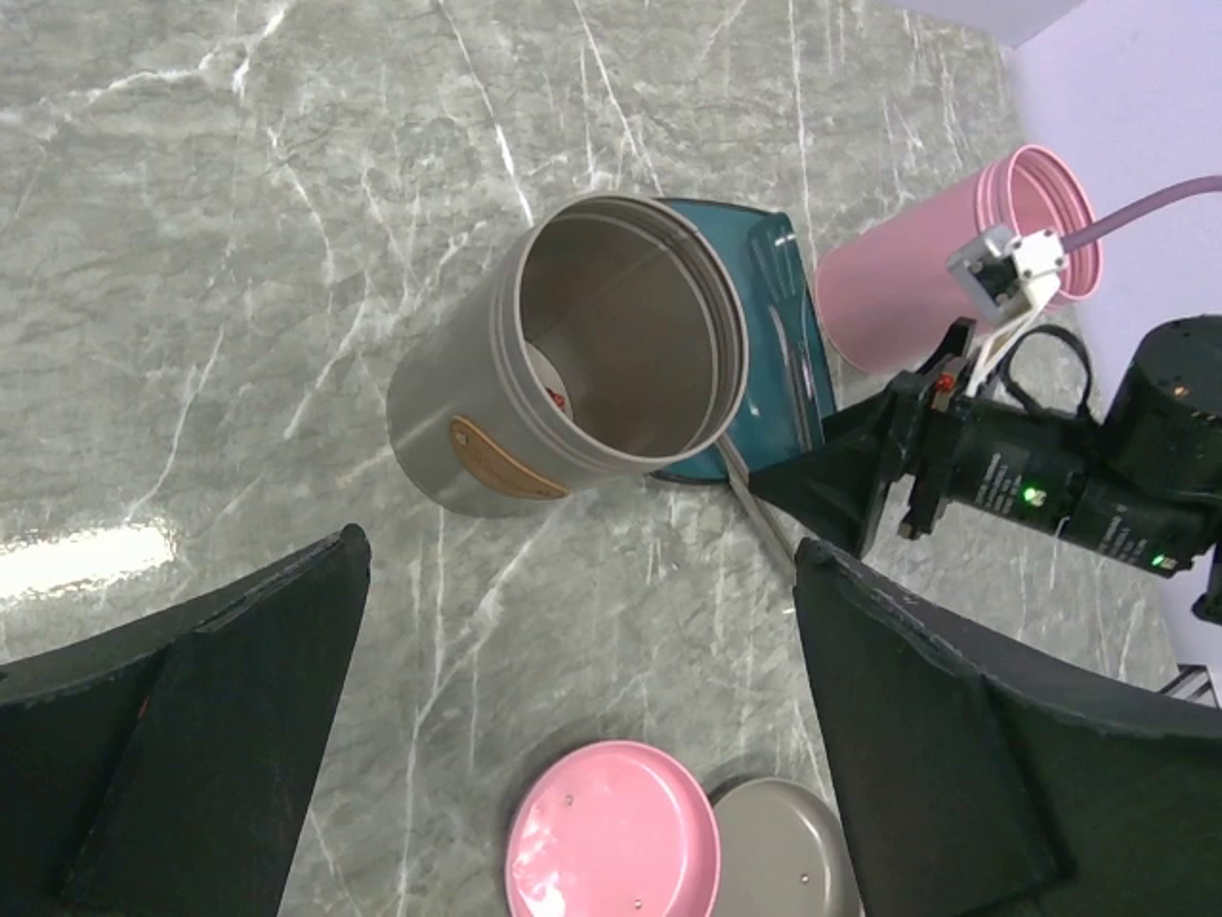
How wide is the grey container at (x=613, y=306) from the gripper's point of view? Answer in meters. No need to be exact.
The span of the grey container at (x=613, y=306) from edge to edge is 0.09 meters.
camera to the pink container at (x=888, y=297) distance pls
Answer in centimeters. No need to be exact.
Measured from the camera, the pink container at (x=888, y=297) is 52 centimeters away.
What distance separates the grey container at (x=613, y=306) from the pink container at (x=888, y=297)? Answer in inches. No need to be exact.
A string stretched from the grey container at (x=613, y=306) to the pink container at (x=888, y=297) would measure 10 inches.
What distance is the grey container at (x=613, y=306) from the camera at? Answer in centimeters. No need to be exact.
From where the picture was taken, the grey container at (x=613, y=306) is about 36 centimeters away.
